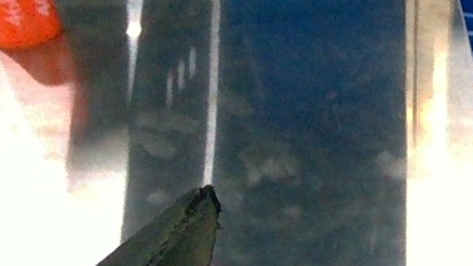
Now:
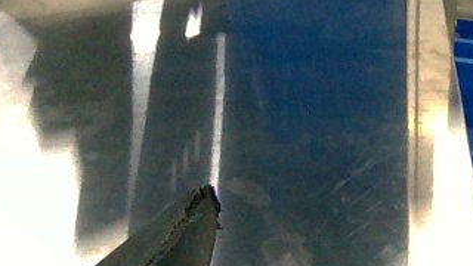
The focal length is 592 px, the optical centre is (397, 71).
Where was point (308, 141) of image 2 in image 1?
[297, 58]
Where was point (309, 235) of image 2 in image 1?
[296, 143]
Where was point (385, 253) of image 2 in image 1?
[380, 159]
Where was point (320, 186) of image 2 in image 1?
[309, 99]
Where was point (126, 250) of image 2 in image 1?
on the gripper
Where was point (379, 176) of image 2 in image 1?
[374, 90]
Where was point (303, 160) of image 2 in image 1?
[291, 75]
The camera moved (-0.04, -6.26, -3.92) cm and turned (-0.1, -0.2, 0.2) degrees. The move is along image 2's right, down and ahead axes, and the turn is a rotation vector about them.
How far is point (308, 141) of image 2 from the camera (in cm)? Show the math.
Match in image 1: (297, 58)
Lens distortion: small
Without the rotation = (297, 58) rotated by (0.1, 0.2, -0.2) degrees = (299, 57)
Shift in y = 57 - 141 = -84 px
Pixels from centre = 57 - 71 = -14 px
Depth = (focal length * move down - pixels from centre * move ahead) / shift = (592 * (-6.26) - (-14) * (-3.92)) / (-84) = (-3705.92 - 54.88) / (-84) = -3760.8 / (-84) = 44.8 cm
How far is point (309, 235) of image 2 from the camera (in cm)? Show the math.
Match in image 1: (296, 143)
Lens distortion: small
Without the rotation = (296, 143) rotated by (0.1, 0.2, -0.2) degrees = (298, 142)
Shift in y = 142 - 235 = -93 px
Pixels from centre = 142 - 71 = 71 px
Depth = (focal length * move down - pixels from centre * move ahead) / shift = (592 * (-6.26) - 71 * (-3.92)) / (-93) = (-3705.92 - (-278.32)) / (-93) = -3427.6 / (-93) = 36.9 cm
